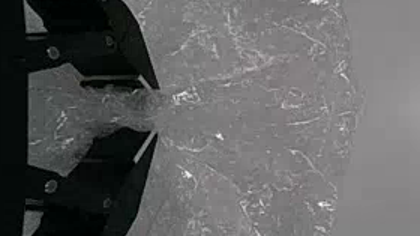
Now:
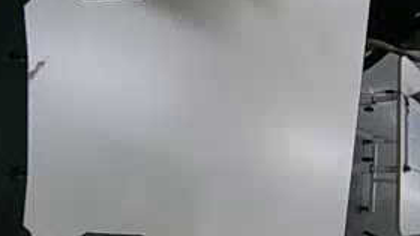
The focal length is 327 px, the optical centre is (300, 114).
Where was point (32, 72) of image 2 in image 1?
[37, 141]
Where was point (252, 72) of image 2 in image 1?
[396, 49]
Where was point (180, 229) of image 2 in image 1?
out of view
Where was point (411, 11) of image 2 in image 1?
out of view
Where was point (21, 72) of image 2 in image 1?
on the gripper
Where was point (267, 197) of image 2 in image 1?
out of view
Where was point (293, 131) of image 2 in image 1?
out of view
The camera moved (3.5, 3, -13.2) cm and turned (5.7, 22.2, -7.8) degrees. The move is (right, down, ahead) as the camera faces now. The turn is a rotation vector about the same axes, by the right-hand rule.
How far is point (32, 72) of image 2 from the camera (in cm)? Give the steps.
Match in image 1: (37, 141)
Lens distortion: small
Corrected for the turn = (37, 141) rotated by (-5.7, -22.2, 7.8) degrees = (-302, 130)
Disparity in x = -302 − 32 = -334 px
Pixels from centre = -302 − 300 = -602 px
Depth = (focal length × move right − pixels from centre × move ahead) / disparity = (327 × 3.5 − (-602) × (-13.2)) / (-334) = (1144.5 − 7946.4) / (-334) = -6801.9 / (-334) = 20.4 cm
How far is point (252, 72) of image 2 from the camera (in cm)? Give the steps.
Match in image 1: (396, 49)
Lens distortion: small
Corrected for the turn = (396, 49) rotated by (-5.7, -22.2, 7.8) degrees = (272, 89)
Disparity in x = 272 − 252 = 20 px
Pixels from centre = 272 − 300 = -28 px
Depth = (focal length × move right − pixels from centre × move ahead) / disparity = (327 × 3.5 − (-28) × (-13.2)) / 20 = (1144.5 − 369.6) / 20 = 774.9 / 20 = 38.7 cm
